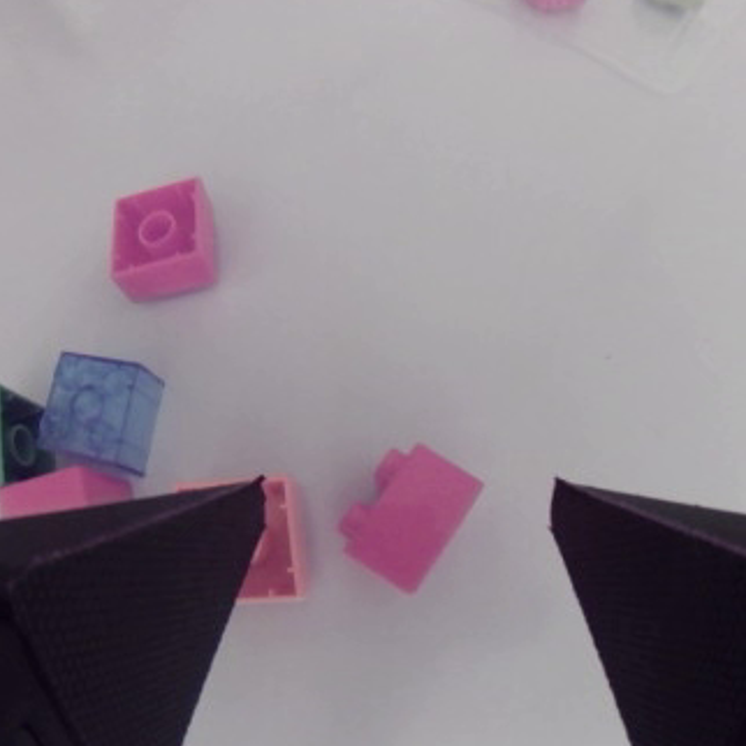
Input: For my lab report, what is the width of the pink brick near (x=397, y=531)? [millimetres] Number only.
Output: 19
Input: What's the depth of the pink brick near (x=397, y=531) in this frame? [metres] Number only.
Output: 0.115
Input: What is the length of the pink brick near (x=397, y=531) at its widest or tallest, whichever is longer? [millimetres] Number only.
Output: 30
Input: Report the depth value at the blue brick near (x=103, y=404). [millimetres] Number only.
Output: 134
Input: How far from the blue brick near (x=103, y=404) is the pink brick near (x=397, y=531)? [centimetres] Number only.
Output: 9.2
